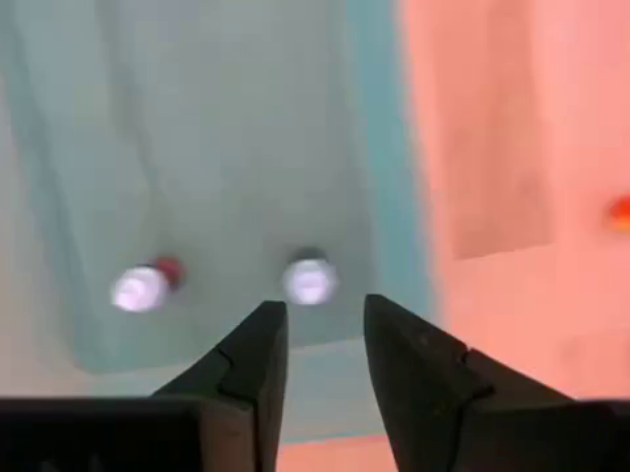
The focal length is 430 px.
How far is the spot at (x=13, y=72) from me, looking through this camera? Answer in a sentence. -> The spot at (x=13, y=72) lies at roughly 19.1 cm from the camera.
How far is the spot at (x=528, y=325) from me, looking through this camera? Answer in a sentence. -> The spot at (x=528, y=325) lies at roughly 21.3 cm from the camera.
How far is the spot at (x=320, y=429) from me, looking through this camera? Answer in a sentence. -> The spot at (x=320, y=429) lies at roughly 21.7 cm from the camera.
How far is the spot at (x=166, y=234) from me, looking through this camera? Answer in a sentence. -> The spot at (x=166, y=234) lies at roughly 20.3 cm from the camera.
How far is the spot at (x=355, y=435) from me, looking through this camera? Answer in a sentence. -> The spot at (x=355, y=435) lies at roughly 21.8 cm from the camera.
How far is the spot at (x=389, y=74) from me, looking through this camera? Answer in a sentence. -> The spot at (x=389, y=74) lies at roughly 19.7 cm from the camera.
